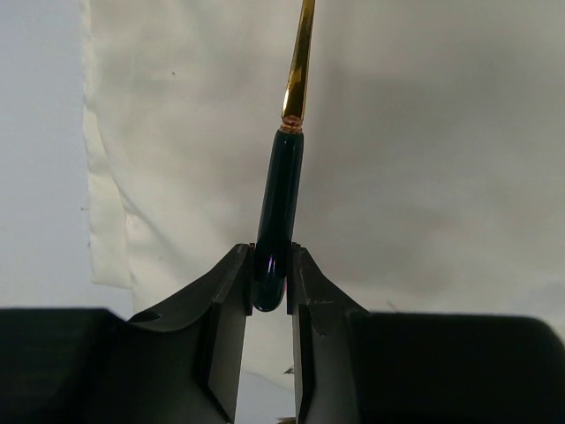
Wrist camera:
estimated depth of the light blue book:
not found
